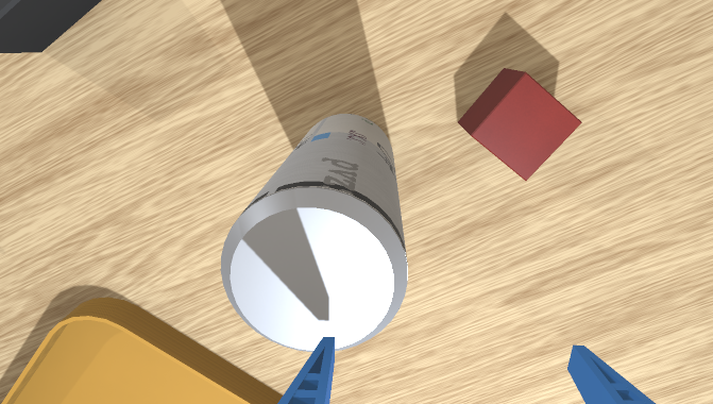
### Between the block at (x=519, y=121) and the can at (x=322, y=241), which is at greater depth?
block

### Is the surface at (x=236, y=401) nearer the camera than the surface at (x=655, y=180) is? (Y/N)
N

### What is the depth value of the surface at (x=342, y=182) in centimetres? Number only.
11.8

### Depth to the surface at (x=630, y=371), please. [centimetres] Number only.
28.4

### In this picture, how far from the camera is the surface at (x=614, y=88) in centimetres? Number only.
21.9

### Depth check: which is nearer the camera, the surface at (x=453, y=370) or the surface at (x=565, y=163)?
surface at (x=565, y=163)

